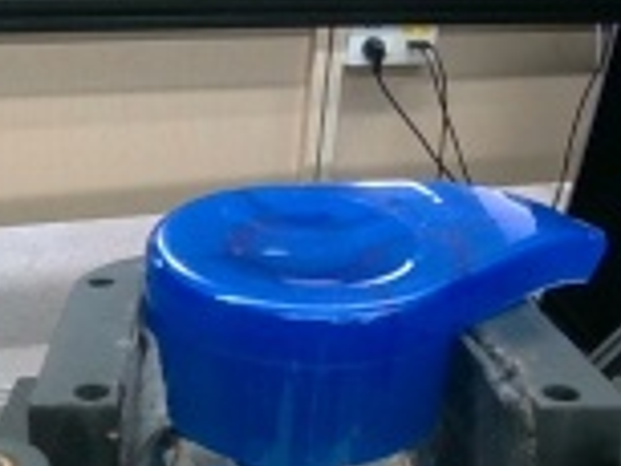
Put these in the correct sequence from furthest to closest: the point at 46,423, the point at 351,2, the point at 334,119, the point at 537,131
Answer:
1. the point at 537,131
2. the point at 334,119
3. the point at 351,2
4. the point at 46,423

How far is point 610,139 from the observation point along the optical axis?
4.707 feet

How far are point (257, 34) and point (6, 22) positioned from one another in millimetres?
722

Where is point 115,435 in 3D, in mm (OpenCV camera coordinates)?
(-17, 18, 74)

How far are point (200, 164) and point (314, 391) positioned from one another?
1570 millimetres

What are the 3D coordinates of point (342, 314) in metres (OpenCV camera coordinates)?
(0.003, 0.008, 0.083)

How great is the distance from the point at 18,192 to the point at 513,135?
988 millimetres

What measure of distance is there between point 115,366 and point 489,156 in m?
1.810

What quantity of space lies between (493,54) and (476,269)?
1.720 meters

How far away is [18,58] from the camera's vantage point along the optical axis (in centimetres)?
141.7

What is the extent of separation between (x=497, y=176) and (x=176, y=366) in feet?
6.019

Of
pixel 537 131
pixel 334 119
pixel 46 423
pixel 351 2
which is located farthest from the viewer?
pixel 537 131

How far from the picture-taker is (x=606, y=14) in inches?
47.40

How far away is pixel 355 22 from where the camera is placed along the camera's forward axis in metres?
1.052

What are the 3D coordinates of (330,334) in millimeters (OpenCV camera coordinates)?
(2, 10, 83)

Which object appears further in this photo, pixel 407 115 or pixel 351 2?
pixel 407 115

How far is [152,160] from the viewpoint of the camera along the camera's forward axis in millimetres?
1591

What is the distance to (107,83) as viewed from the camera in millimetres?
1496

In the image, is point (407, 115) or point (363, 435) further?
point (407, 115)

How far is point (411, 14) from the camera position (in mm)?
1076

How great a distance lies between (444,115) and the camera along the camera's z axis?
1740 millimetres

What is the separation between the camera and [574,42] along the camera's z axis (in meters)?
1.807

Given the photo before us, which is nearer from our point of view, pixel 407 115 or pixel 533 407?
pixel 533 407
